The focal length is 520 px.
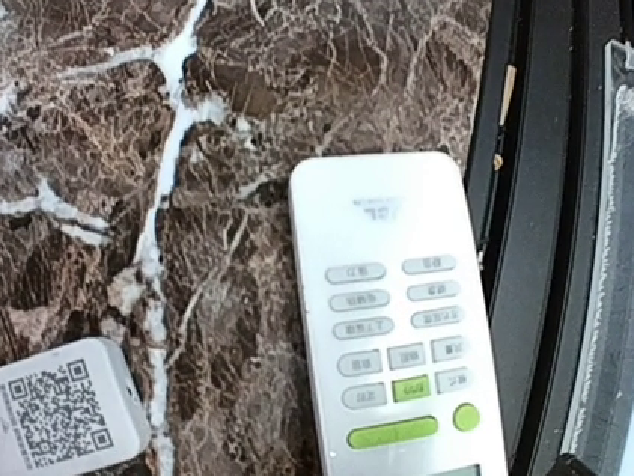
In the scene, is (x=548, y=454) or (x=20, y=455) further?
(x=548, y=454)

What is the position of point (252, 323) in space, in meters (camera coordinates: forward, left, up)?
(0.157, 0.020, -0.026)

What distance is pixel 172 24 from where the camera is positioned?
0.574 ft

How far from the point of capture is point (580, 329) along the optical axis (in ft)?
0.56

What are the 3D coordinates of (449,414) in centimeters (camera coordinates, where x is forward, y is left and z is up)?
(14.1, -3.8, -5.2)

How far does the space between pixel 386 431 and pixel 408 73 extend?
4.92 inches

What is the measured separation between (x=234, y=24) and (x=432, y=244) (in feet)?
0.35

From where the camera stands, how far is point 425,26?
0.19 meters

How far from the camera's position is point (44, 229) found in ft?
0.50

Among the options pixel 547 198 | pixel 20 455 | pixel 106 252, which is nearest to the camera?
pixel 20 455

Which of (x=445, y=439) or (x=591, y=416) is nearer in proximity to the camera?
(x=445, y=439)

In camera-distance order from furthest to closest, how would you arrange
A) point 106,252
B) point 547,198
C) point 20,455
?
point 547,198 → point 106,252 → point 20,455

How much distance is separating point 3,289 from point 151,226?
0.06 meters

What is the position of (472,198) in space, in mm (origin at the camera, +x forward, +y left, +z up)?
(175, -54, 14)

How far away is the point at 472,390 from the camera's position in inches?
5.67

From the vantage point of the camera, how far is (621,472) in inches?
6.21

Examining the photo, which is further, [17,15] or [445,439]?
[17,15]

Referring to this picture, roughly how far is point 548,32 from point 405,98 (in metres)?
0.08

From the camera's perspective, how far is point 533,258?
0.17 metres

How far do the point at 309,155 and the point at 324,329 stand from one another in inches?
2.35

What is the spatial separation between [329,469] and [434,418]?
3.4 centimetres

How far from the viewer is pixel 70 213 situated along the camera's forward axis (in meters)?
0.16

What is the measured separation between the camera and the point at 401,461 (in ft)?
0.45
